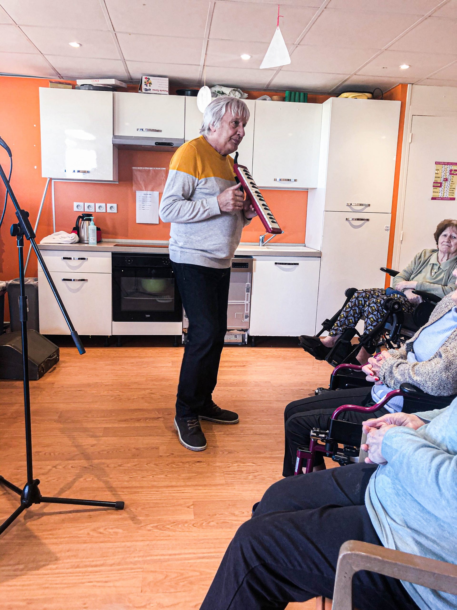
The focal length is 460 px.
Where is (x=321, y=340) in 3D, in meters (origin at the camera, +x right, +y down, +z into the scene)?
(0.60, 0.22, 2.95)

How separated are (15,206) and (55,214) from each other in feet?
9.91

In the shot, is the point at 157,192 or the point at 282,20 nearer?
the point at 282,20

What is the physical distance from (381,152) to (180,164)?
8.34ft

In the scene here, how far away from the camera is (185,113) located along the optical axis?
3.88 metres

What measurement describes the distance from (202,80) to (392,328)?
2736 mm

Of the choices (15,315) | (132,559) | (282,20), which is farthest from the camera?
(15,315)

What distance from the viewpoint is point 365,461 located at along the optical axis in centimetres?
106

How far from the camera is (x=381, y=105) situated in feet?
12.8

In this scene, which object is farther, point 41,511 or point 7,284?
point 7,284

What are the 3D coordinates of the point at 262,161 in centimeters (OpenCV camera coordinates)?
(30, -126, 406)

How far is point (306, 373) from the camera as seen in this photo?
11.1ft

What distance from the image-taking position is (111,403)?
271cm

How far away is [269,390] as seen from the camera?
9.83 feet

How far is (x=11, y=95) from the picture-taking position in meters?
4.04

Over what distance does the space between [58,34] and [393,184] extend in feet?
9.35

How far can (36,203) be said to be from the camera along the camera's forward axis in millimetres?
4219

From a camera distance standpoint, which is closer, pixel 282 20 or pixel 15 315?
pixel 282 20

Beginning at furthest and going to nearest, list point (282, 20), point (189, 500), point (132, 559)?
1. point (282, 20)
2. point (189, 500)
3. point (132, 559)

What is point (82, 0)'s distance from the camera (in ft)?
8.40

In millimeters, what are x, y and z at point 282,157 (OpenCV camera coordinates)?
(472, -1299, 4066)

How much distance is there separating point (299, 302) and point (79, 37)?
258 centimetres

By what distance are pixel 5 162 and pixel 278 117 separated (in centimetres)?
244
